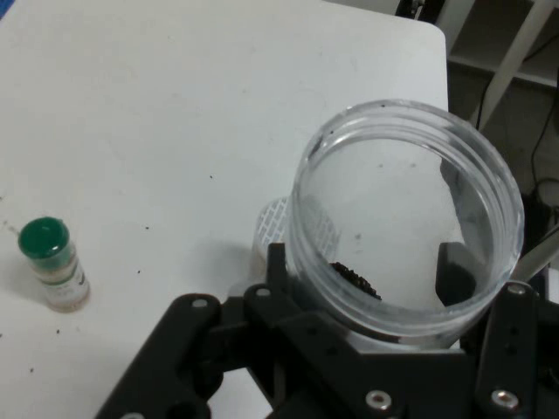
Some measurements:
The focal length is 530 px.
point x=176, y=198 distance to camera: 56.9 cm
point x=522, y=147 observed depth: 145.6 cm
direct distance the tabletop seen at x=175, y=114–point x=67, y=256: 26.4 cm
the tabletop seen at x=175, y=114 camera depth: 63.7 cm
